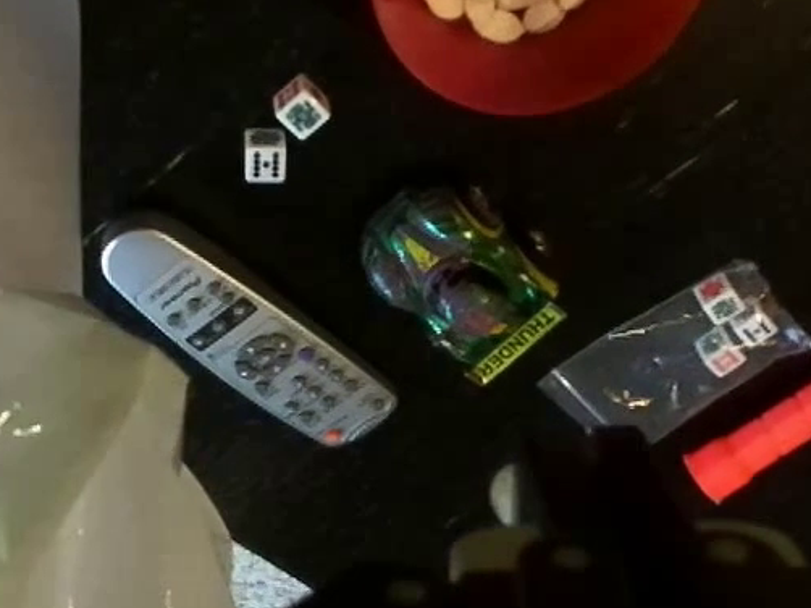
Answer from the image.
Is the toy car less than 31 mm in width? No
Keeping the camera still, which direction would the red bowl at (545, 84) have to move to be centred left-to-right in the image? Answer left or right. left
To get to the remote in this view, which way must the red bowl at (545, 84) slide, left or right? left
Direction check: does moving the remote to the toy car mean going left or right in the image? right
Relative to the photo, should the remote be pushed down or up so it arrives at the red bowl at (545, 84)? up
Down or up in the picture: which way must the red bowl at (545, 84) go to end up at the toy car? down
